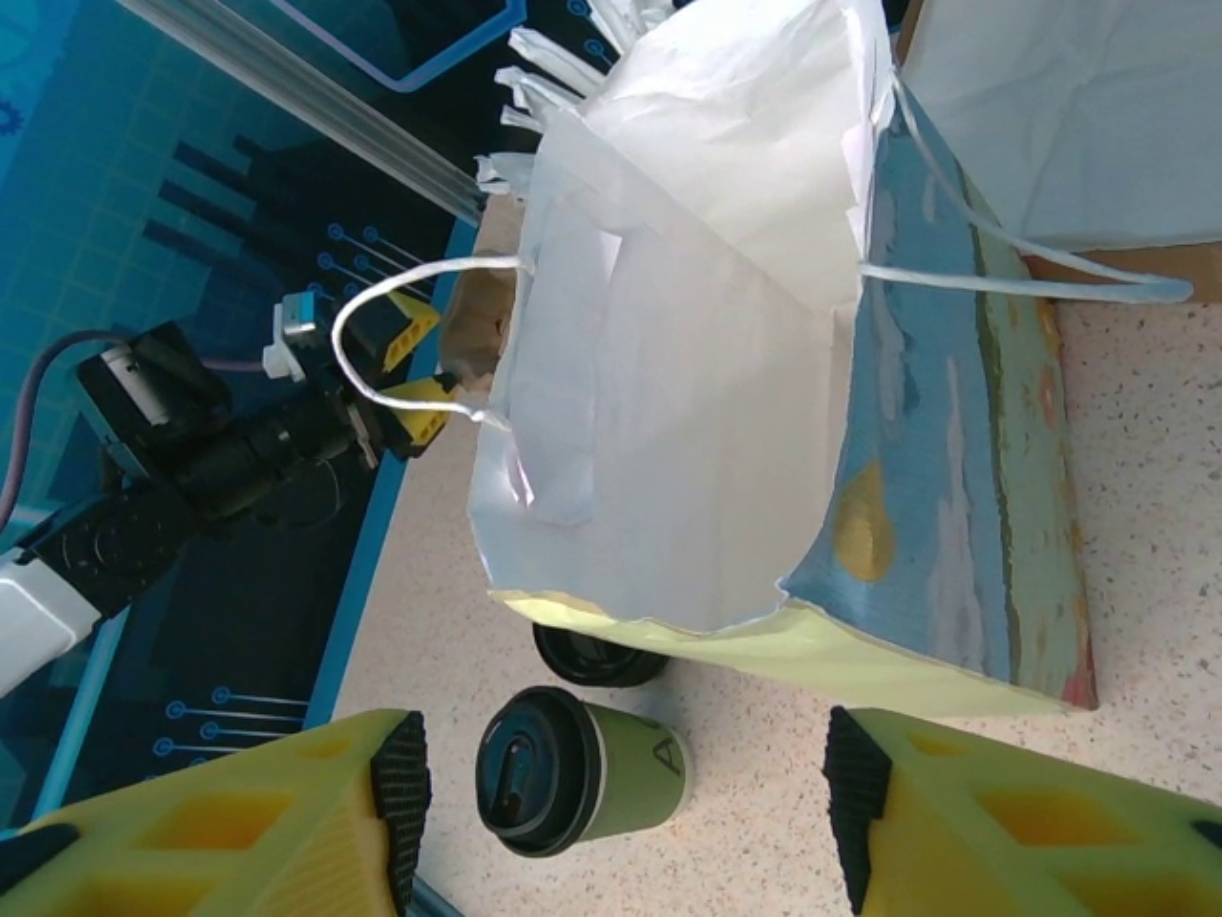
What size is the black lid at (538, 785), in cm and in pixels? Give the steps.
Actual size ≈ 8.5 cm
Endpoints: (538, 688), (538, 856)
Apparent size = 856 - 688 = 168 px
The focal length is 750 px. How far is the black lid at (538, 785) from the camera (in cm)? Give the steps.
Distance from the camera = focal length × actual size / apparent size = 750 × 8.5 / 168 = 37.9 cm
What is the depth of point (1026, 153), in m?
0.393
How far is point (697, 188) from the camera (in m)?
0.342
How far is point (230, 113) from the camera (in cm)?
76.5
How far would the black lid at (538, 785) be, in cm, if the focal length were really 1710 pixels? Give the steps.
Distance from the camera = focal length × actual size / apparent size = 1710 × 8.5 / 168 = 86.5 cm
